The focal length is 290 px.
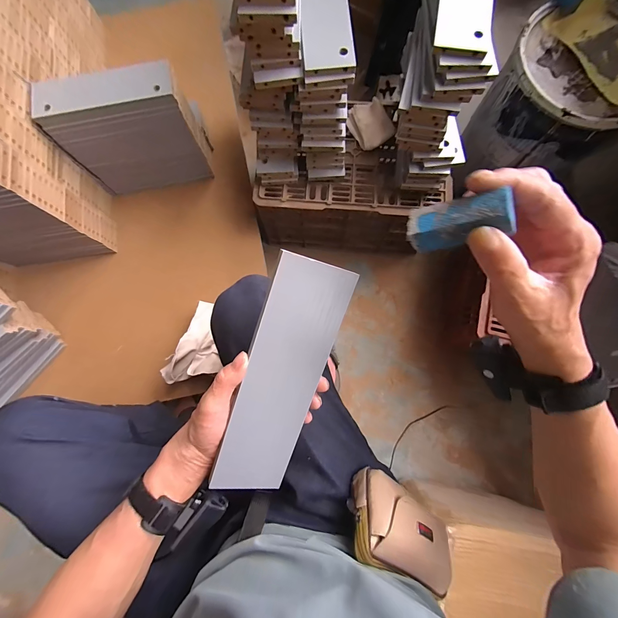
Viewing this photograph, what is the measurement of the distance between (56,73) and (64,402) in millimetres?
712

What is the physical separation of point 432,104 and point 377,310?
514mm

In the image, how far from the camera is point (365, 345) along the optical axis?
2.825 feet

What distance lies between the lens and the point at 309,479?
0.376 m

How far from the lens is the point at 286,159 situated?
640mm

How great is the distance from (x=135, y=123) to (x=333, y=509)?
78.4cm

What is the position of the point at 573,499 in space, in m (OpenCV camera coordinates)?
(0.247, 0.178, 0.274)

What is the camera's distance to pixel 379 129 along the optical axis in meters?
0.669

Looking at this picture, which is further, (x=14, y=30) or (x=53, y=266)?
(x=53, y=266)

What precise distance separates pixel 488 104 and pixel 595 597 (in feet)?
2.707

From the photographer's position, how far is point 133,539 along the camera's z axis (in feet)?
0.985

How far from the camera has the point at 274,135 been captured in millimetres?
585

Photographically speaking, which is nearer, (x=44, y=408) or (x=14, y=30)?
(x=44, y=408)

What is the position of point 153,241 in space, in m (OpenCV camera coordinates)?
(-0.397, -0.173, 0.749)

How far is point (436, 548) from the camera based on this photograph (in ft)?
1.197

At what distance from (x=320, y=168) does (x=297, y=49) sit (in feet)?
0.707

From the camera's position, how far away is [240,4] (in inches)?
15.49

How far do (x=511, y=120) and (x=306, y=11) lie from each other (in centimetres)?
45.9

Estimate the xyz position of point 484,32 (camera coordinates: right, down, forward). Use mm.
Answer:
(261, -412, 438)

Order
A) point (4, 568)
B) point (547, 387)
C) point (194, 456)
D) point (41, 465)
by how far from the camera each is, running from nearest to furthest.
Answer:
point (547, 387) → point (194, 456) → point (41, 465) → point (4, 568)

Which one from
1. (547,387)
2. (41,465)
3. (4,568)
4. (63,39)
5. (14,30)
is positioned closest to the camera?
(547,387)

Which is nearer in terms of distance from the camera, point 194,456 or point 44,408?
point 194,456

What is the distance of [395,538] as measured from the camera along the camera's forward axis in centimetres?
32.9
